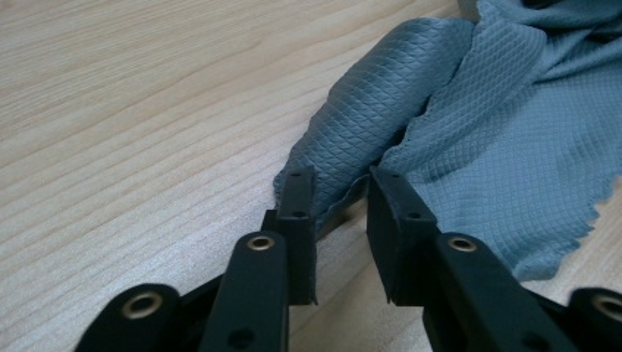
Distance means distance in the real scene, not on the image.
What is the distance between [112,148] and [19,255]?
45 millimetres

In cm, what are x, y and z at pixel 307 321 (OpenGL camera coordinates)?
(-0.1, -4.4, -9.6)

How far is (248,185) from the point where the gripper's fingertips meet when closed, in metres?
0.03

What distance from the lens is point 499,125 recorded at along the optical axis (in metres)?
0.14

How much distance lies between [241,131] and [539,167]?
0.392ft

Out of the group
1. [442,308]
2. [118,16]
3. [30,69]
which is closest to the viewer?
[442,308]

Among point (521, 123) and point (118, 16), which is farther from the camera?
point (118, 16)

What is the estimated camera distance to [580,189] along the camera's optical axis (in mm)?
116

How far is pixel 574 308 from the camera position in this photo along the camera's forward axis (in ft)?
0.18

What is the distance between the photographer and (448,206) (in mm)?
105

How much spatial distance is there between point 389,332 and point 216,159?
0.281 feet

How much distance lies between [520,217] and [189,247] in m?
0.11

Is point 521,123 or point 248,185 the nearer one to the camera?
point 248,185

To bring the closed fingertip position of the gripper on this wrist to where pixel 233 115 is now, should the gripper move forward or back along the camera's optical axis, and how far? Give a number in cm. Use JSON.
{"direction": "forward", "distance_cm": 2.3}

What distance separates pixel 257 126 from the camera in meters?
0.13

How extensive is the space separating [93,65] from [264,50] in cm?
8.0

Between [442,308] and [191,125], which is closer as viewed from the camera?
[442,308]

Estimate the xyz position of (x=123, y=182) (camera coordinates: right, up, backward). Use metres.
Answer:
(-0.068, -0.002, -0.115)

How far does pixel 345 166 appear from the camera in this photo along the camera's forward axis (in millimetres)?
100

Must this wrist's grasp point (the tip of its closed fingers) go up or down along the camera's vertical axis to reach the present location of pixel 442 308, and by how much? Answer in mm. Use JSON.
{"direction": "down", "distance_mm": 19}

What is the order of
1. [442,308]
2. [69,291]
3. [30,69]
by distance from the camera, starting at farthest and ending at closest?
[30,69]
[69,291]
[442,308]

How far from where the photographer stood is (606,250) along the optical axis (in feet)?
0.38

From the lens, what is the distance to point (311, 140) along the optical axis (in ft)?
0.33

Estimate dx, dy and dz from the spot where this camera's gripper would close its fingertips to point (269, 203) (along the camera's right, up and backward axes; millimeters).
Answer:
(-25, -2, -2)

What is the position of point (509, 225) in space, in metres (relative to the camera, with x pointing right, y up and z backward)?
(0.065, -0.016, -0.104)

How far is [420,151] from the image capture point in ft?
0.35

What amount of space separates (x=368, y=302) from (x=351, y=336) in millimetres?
11
